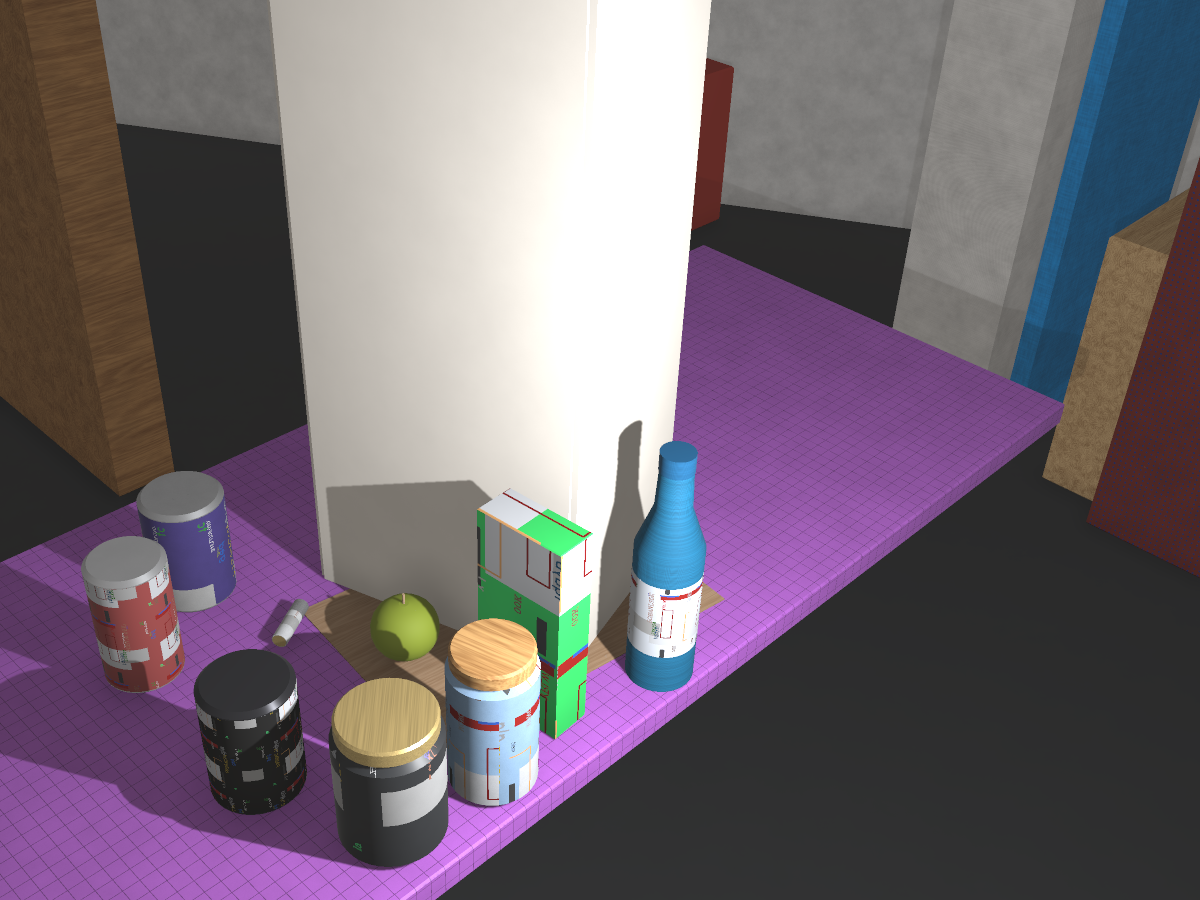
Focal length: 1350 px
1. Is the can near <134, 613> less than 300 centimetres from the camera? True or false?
True.
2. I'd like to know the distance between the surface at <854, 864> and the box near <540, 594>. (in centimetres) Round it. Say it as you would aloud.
One hundred one centimetres.
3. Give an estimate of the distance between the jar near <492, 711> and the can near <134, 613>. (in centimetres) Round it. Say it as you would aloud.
Thirty-two centimetres.
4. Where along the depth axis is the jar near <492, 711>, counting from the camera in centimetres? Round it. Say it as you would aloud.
Ninety-nine centimetres.
